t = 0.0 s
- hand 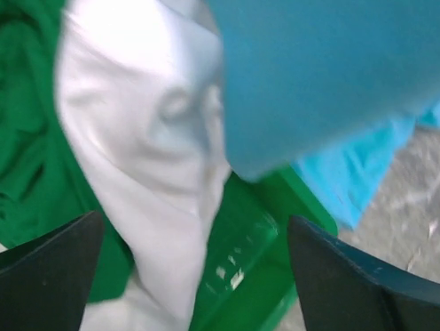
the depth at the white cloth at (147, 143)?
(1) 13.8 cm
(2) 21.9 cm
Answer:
1
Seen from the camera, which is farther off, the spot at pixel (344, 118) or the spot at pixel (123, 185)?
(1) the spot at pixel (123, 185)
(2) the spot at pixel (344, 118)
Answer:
1
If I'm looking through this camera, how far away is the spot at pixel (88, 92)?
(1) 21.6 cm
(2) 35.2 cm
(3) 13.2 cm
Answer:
3
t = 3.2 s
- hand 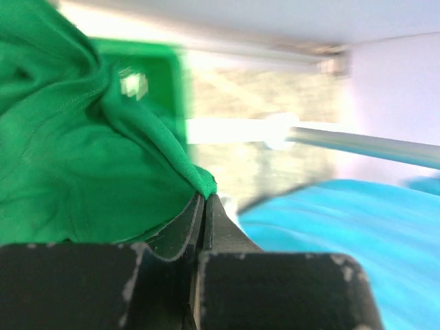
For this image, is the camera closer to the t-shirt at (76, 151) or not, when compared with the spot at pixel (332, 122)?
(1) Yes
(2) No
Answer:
1
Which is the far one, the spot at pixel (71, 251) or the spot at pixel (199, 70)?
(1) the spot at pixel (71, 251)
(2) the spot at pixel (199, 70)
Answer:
2
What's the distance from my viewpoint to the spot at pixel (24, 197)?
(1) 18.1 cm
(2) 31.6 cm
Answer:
1
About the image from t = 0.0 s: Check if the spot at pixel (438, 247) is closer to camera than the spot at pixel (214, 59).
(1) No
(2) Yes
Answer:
1
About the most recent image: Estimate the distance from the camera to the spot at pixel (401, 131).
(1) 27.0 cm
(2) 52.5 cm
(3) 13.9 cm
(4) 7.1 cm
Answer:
2
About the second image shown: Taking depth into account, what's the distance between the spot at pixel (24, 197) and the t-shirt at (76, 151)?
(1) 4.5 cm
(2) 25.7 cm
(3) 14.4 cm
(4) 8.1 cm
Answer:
1
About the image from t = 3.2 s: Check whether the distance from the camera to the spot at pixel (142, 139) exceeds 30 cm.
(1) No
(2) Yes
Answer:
1
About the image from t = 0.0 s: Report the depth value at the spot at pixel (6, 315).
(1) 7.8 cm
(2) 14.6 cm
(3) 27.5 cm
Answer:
1
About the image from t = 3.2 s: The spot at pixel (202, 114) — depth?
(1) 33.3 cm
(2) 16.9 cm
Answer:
1
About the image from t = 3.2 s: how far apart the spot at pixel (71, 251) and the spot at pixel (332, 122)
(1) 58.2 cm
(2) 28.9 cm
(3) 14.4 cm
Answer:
1
